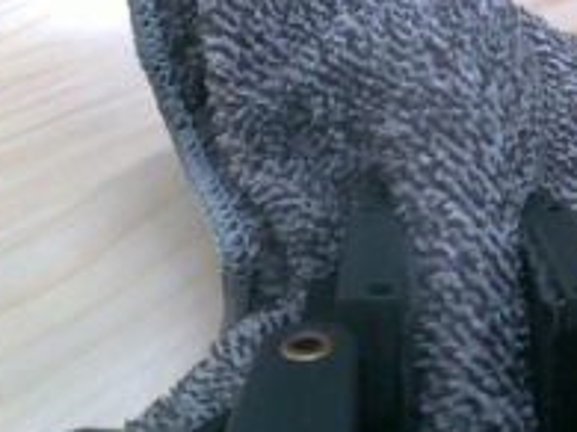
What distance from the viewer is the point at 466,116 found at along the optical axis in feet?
0.26

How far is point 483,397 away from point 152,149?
0.348 ft

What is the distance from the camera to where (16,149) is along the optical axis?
0.15m

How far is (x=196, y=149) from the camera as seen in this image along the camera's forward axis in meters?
0.10

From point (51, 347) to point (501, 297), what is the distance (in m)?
0.09

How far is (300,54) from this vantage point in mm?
84

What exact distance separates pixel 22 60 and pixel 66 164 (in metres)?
0.03

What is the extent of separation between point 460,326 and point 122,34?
0.13m

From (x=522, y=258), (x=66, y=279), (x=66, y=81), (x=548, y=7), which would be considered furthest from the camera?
(x=548, y=7)

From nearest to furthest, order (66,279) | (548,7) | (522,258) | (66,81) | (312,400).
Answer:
(312,400)
(522,258)
(66,279)
(66,81)
(548,7)

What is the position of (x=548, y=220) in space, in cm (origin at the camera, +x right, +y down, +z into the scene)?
(3.4, 0.1, 8.1)

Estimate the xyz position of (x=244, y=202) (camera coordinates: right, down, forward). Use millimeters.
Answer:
(-6, -2, 96)

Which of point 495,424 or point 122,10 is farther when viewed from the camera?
point 122,10

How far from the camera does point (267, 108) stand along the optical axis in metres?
0.09

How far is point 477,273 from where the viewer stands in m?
0.08

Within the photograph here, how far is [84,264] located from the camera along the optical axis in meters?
0.14

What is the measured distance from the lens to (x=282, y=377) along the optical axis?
61 mm

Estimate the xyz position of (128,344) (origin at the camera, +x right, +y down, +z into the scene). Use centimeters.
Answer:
(-3.0, 2.5, 13.3)

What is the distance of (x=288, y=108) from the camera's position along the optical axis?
0.09m

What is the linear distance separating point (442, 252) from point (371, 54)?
27 millimetres

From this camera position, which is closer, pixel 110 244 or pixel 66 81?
pixel 110 244

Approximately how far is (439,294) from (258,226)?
0.101ft
